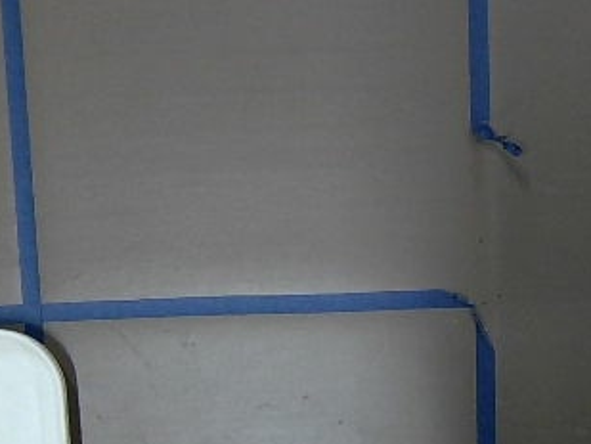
Camera-to-spot at pixel <415, 142> range? about 45.9 cm
Camera-to-spot at pixel <293, 6> range? about 46.6 cm
Camera-to-spot at pixel <448, 173> range? about 45.7 cm
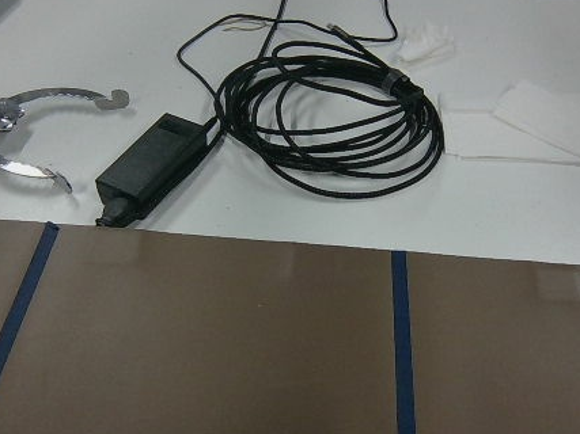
Camera-to-spot at pixel <174, 91> range? about 67.6 cm
Camera-to-spot at pixel <242, 174> range? about 58.9 cm
Camera-to-spot at pixel <184, 309> range? about 39.6 cm
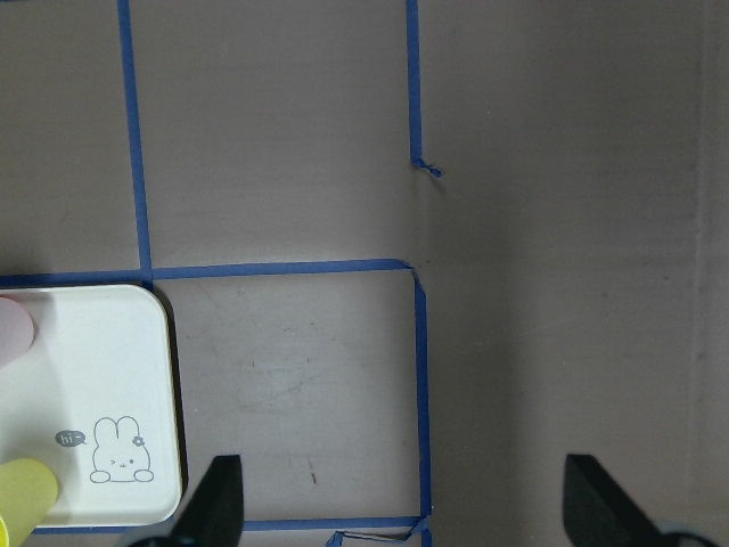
Camera-to-spot at pixel <409, 197> range? about 45.2 cm
Camera-to-spot at pixel <31, 169> range? about 45.6 cm
Camera-to-spot at pixel <93, 529> range? about 49.4 cm
